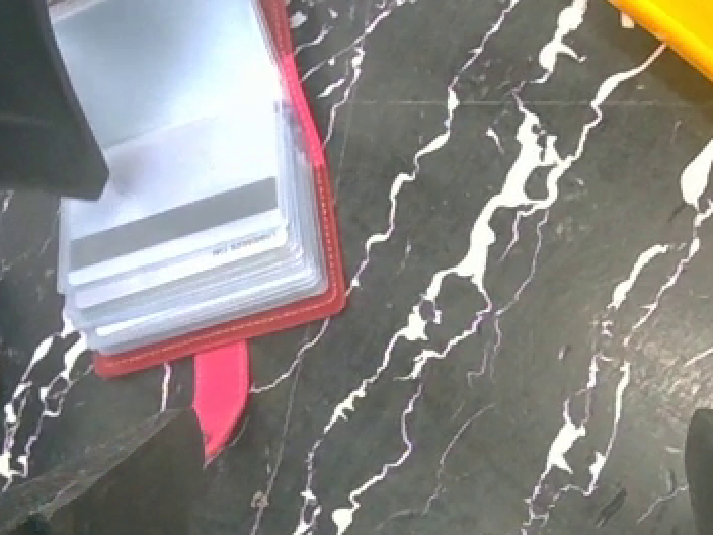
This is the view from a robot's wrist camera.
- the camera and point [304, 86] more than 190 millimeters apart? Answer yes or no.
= Yes.
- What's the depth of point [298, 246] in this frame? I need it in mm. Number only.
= 300
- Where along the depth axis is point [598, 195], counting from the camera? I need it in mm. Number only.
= 292
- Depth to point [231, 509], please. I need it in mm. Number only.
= 313
